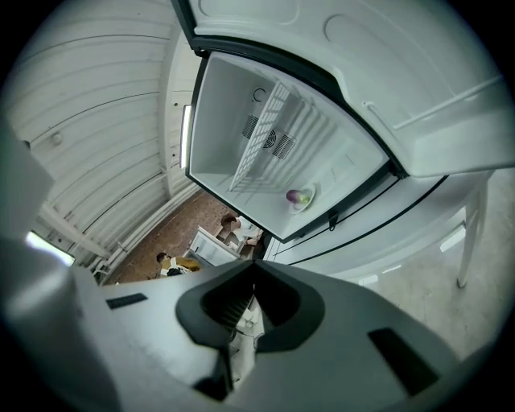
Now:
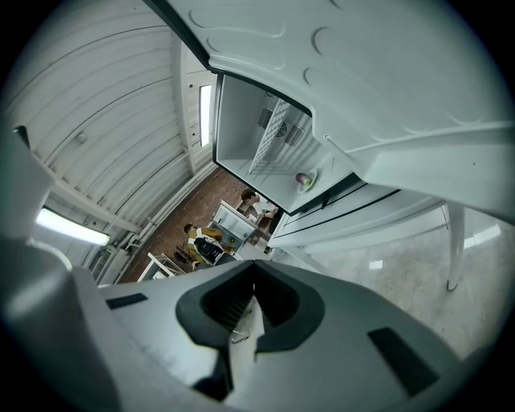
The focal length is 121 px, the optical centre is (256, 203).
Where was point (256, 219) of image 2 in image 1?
[237, 247]
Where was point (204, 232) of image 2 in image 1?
[179, 263]
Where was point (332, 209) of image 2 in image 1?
[342, 229]
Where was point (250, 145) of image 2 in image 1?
[232, 158]
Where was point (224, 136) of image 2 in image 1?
[200, 144]
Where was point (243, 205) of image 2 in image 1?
[223, 232]
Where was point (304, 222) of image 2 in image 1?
[304, 249]
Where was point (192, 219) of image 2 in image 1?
[166, 247]
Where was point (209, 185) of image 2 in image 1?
[187, 210]
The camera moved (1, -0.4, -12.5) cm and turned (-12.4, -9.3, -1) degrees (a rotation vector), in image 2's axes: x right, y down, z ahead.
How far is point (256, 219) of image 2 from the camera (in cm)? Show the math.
Match in image 1: (237, 247)
Lens distortion: small
Without the rotation = (237, 247) rotated by (12.4, 9.3, 1) degrees = (257, 219)
Disparity in x = 257 - 256 = 1 px, too small to triangulate
Depth: about 288.2 cm
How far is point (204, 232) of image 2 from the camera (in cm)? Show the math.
Match in image 1: (179, 263)
Lens distortion: too large to triangulate
Depth: about 195.6 cm
